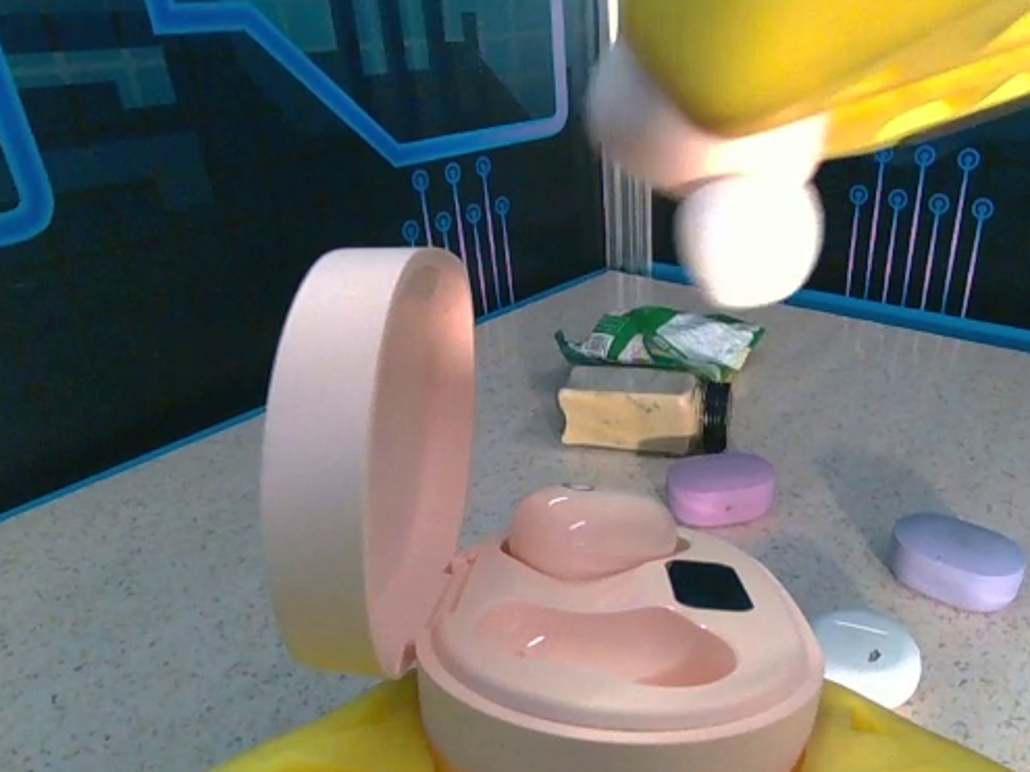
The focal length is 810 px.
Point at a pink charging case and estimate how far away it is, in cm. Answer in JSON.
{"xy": [714, 492], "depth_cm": 42.4}
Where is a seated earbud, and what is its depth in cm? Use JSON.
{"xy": [575, 533], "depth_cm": 8.5}
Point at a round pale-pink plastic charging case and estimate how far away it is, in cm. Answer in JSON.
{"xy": [616, 727], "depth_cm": 6.2}
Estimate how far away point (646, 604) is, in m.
0.077
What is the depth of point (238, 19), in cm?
53.5
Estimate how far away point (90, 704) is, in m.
0.335
